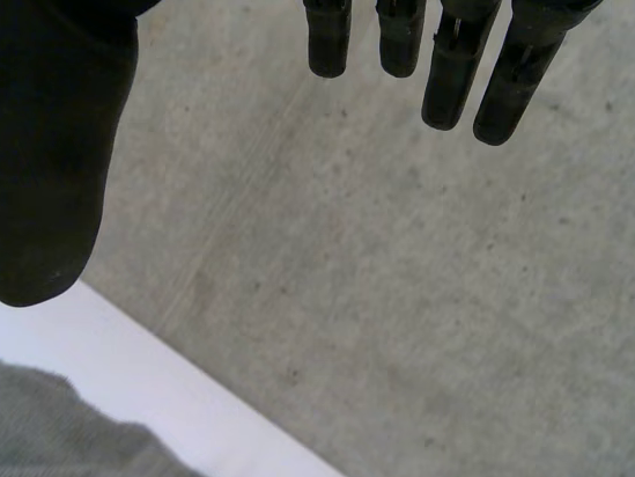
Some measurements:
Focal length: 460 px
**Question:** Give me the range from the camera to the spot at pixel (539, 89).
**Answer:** About 589 millimeters

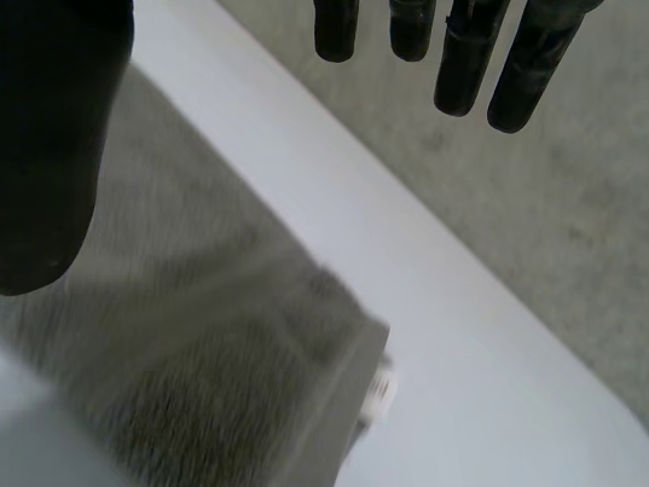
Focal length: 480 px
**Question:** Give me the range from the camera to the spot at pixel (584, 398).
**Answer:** About 580 millimeters

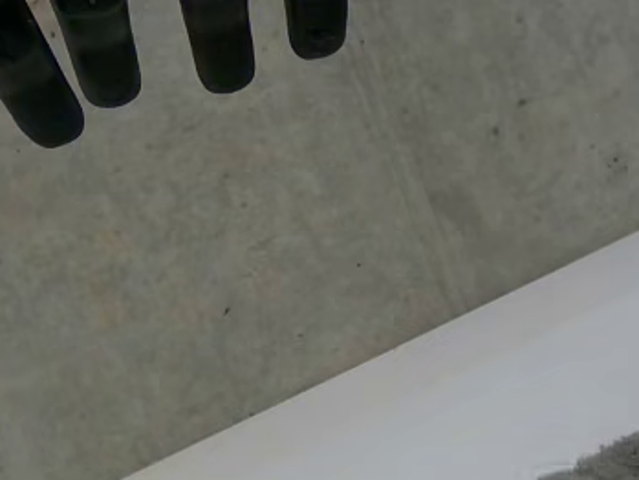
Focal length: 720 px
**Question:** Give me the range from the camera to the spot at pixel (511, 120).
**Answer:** About 714 millimeters

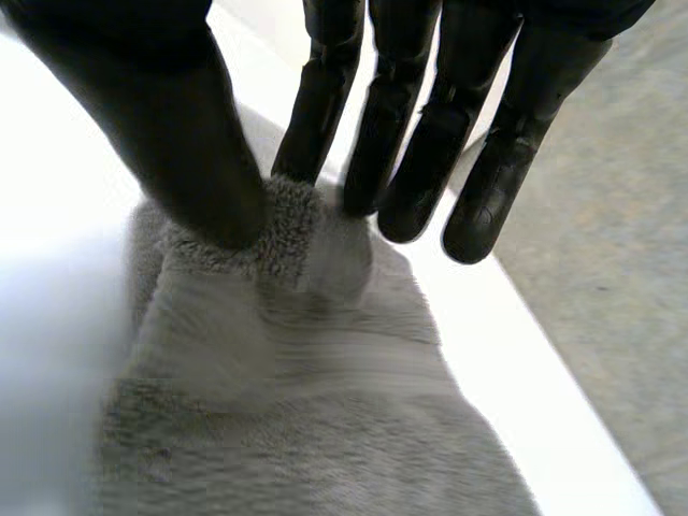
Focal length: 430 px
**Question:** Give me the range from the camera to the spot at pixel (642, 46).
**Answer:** About 646 millimeters

